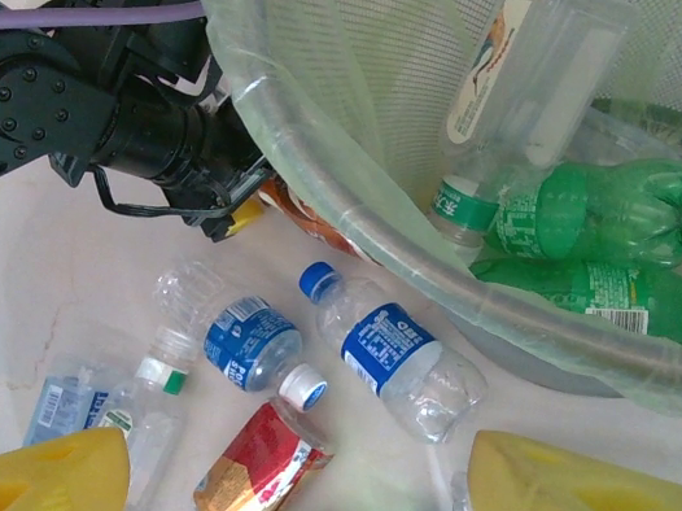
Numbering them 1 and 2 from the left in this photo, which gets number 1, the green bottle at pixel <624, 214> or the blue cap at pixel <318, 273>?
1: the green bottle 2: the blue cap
2
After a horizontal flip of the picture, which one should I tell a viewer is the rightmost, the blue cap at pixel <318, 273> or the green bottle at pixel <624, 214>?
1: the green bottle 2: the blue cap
2
